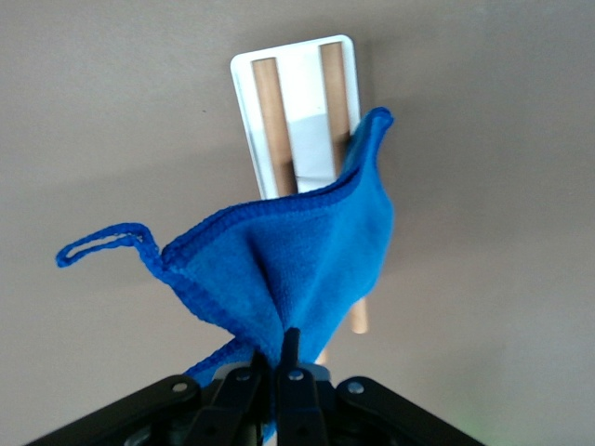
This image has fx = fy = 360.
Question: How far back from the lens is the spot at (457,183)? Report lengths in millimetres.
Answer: 374 millimetres

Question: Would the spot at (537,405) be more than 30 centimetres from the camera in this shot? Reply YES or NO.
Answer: YES

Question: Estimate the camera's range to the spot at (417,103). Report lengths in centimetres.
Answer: 34 centimetres

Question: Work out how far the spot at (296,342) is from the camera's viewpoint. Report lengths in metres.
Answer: 0.15 metres

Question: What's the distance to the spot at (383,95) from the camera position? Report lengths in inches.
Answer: 13 inches

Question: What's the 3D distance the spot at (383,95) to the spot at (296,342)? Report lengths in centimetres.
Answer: 26 centimetres

